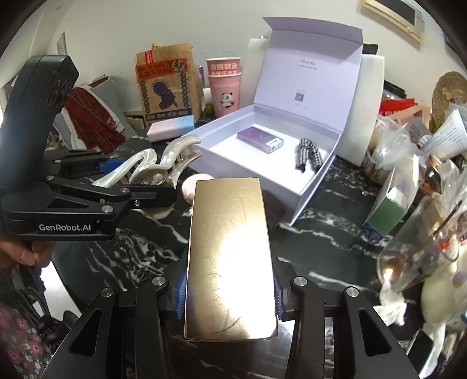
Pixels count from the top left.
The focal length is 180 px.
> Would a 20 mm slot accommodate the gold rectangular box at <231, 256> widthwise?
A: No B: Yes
A: No
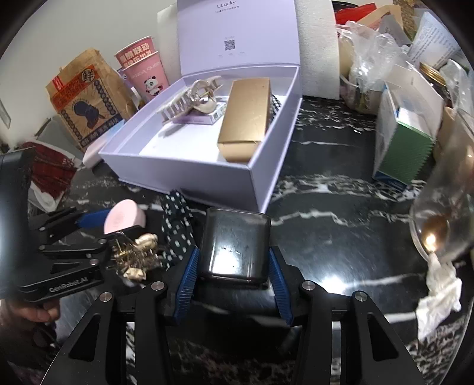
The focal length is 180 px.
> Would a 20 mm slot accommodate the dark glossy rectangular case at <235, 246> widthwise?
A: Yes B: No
B: No
